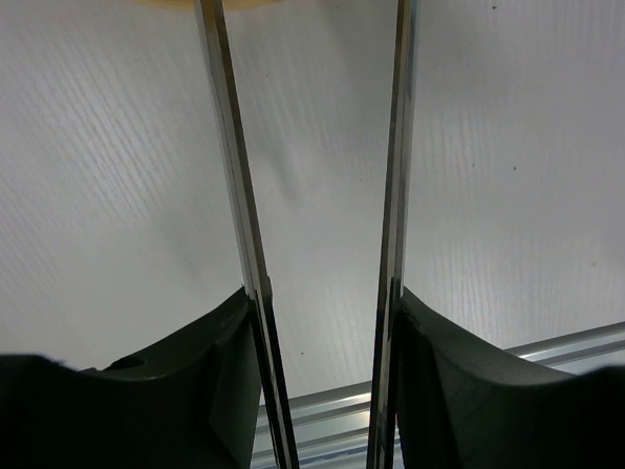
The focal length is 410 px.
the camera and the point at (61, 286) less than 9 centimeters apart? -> Nope
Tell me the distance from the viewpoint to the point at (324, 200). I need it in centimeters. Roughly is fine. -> Approximately 21 centimeters.
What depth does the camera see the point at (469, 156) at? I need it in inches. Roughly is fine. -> Somewhere near 8 inches.
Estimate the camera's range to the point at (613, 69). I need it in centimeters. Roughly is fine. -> It's roughly 19 centimeters from the lens.
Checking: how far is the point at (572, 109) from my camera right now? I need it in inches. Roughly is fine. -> Maybe 8 inches.
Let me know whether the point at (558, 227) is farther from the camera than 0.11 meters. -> Yep
